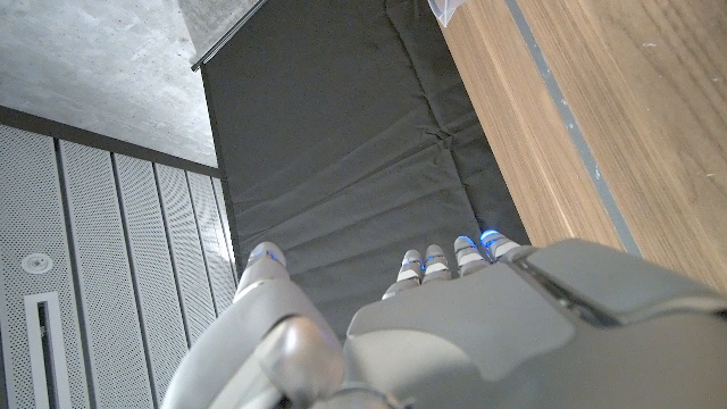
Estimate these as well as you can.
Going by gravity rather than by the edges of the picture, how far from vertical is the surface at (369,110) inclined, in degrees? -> 10°
